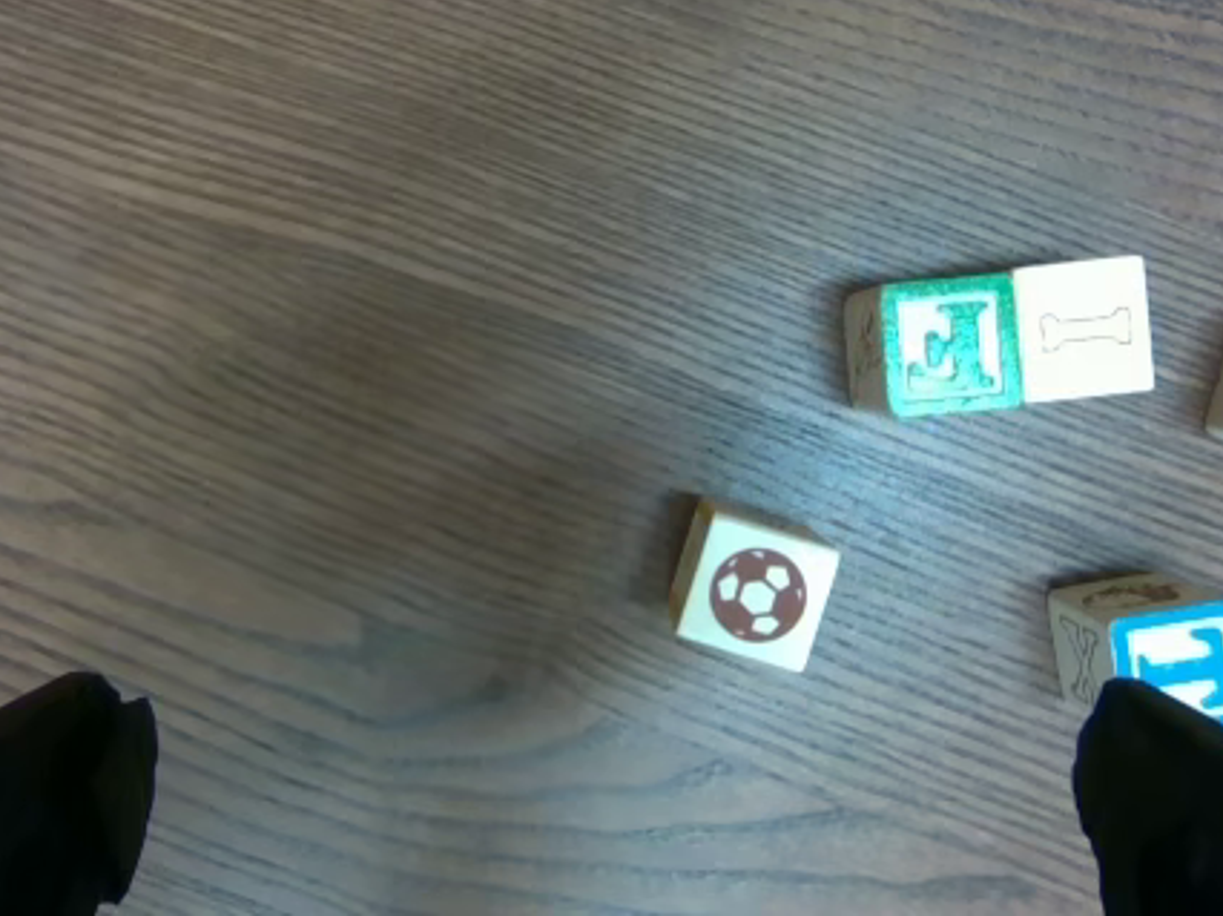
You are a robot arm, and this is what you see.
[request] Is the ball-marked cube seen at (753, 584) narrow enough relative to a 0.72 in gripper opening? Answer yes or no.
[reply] no
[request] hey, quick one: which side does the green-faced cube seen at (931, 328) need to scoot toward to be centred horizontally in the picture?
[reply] left
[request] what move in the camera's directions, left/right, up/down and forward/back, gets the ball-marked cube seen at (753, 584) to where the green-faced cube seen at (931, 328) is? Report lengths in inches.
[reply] right 2, then up 2, then back 0
